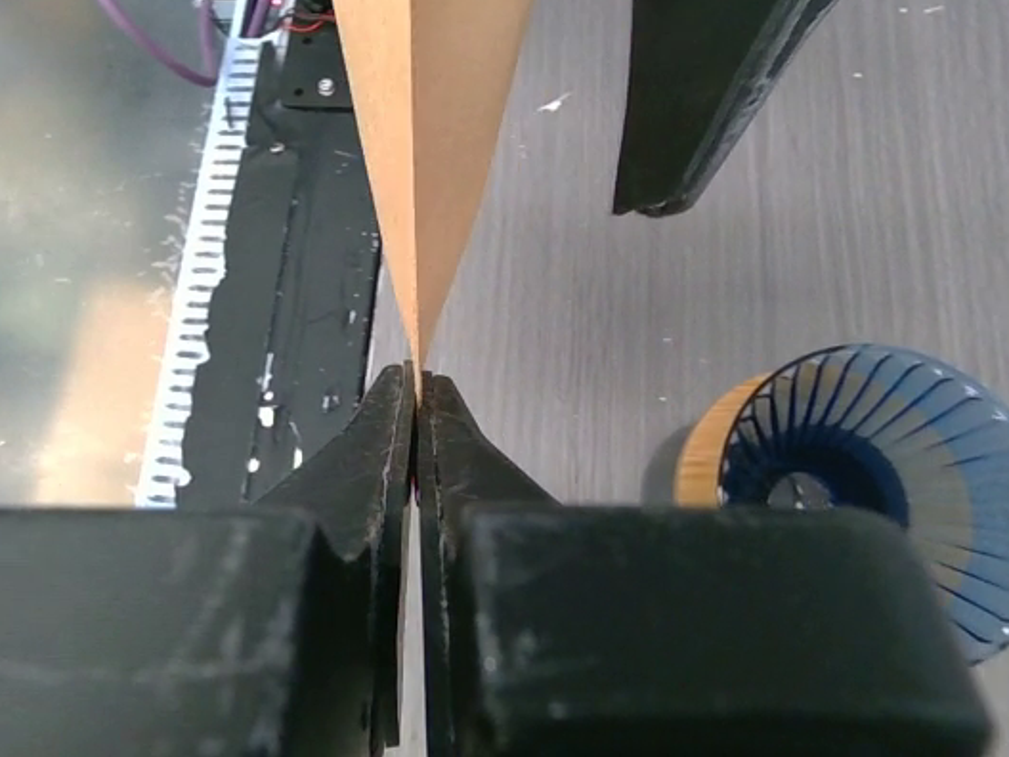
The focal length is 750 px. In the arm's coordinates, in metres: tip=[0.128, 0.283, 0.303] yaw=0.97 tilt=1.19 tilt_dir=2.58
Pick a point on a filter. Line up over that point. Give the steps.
Filter: pixel (878, 429)
Spot straight below the gripper: (482, 486)
Error right in the image ~ 0.146 m
Error up in the image ~ 0.008 m
Image right, in the arm's axes = (cos(yaw), sin(yaw)) = (cos(0.97), sin(0.97)) = (0.565, 0.825)
Image up, in the arm's axes = (-sin(yaw), cos(yaw)) = (-0.825, 0.565)
Move = error right * image right + error up * image up = 0.146 * (0.565, 0.825) + 0.008 * (-0.825, 0.565) = (0.076, 0.125) m
Goal = tip + move = (0.128, 0.283) + (0.076, 0.125) = (0.204, 0.408) m
Distance to move = sqrt(0.076**2 + 0.125**2) = 0.146 m
Lined up to begin with (within 0.02 m)? 0.146 >= 0.02, so no
